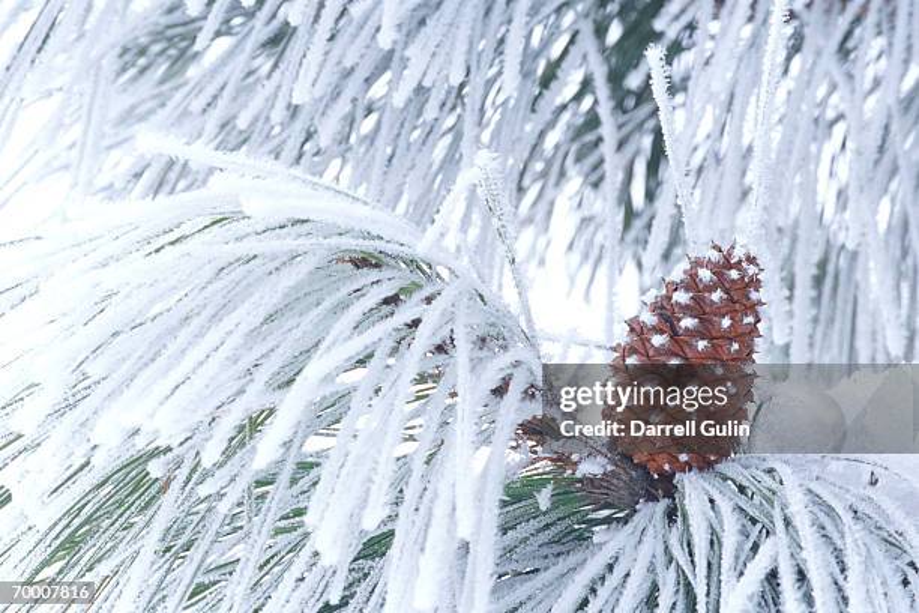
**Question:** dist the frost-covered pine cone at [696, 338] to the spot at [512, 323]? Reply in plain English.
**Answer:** The actual distance between the frost-covered pine cone at [696, 338] and the spot at [512, 323] is close to 3.1 inches.

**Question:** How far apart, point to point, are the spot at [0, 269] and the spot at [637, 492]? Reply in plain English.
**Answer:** distance from the spot at [0, 269] to the spot at [637, 492] is roughly 10.7 inches

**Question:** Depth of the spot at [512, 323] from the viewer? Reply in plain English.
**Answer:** The range from the camera to the spot at [512, 323] is 31.4 inches.

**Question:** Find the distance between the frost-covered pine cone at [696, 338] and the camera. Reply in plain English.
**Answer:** From the viewpoint of this photo, the frost-covered pine cone at [696, 338] is 32.3 inches away.

